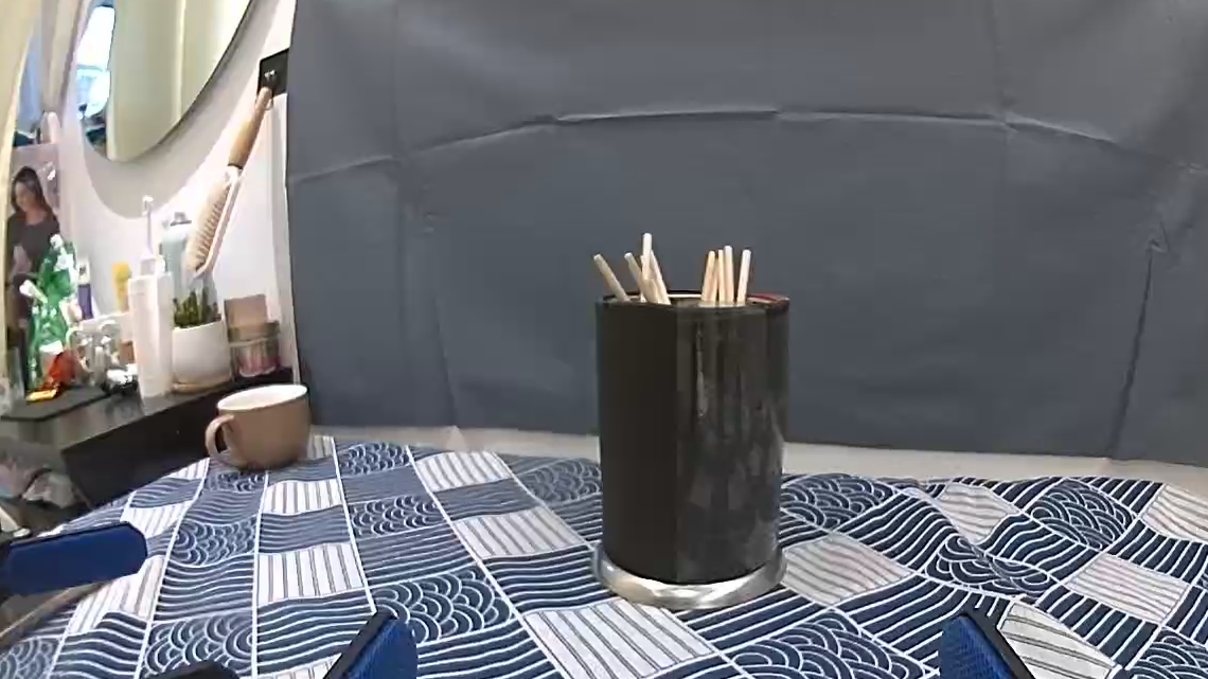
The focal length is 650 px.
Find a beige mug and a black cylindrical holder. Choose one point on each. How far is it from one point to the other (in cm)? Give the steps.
Beige mug: pixel (261, 425), depth ≈ 52.3 cm
Black cylindrical holder: pixel (691, 382), depth ≈ 32.7 cm
Offset across the image ≈ 39.2 cm
Depth offset = 52.3 - 32.7 = 19.6 cm
Straight-line distance = sqrt(offset across the image^2 + depth offset^2) = sqrt(39.2^2 + 19.6^2) = 43.8 cm
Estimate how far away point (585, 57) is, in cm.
53.7
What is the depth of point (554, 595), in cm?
35.2
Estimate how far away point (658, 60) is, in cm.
52.4
